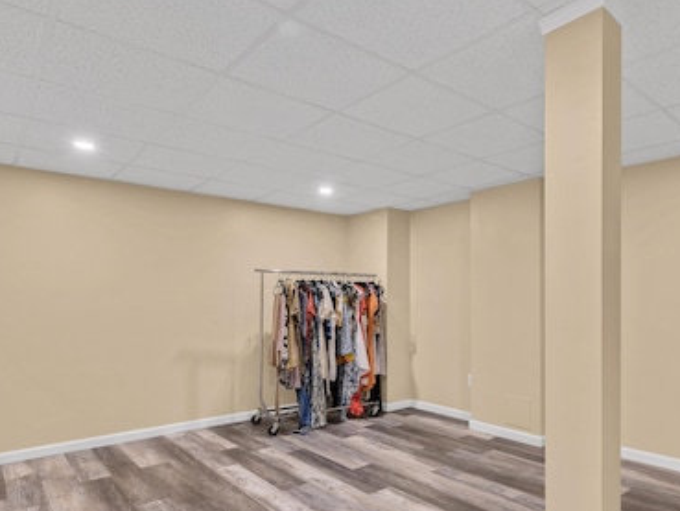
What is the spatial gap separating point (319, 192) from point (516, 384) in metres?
2.57

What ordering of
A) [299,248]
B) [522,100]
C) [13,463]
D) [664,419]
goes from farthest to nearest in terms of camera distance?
[299,248], [13,463], [664,419], [522,100]

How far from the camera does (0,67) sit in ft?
8.20

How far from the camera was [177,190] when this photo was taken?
4.90m

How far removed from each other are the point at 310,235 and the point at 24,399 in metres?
2.98

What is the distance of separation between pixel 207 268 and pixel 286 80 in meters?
2.91

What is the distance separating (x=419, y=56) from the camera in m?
2.15

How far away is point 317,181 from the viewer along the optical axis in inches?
173

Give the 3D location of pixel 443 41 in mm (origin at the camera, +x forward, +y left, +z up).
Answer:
(2021, -436, 859)

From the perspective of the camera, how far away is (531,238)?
4.12 metres

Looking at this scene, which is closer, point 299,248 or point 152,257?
point 152,257

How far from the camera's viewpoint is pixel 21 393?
409 centimetres

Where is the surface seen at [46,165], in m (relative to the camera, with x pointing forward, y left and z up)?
(4.18, 2.18, 0.66)

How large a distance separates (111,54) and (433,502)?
287cm

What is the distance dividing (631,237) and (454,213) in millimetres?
1938

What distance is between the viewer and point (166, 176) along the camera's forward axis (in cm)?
439

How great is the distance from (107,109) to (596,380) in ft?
9.24

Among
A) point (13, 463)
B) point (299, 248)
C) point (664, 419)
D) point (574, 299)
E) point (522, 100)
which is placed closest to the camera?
point (574, 299)

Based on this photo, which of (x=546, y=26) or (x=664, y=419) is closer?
(x=546, y=26)

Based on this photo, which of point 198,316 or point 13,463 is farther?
point 198,316

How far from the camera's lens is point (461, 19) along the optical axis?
1860 millimetres

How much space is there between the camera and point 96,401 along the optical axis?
14.3 ft

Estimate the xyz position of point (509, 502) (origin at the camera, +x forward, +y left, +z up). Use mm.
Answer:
(2764, -1050, -1525)
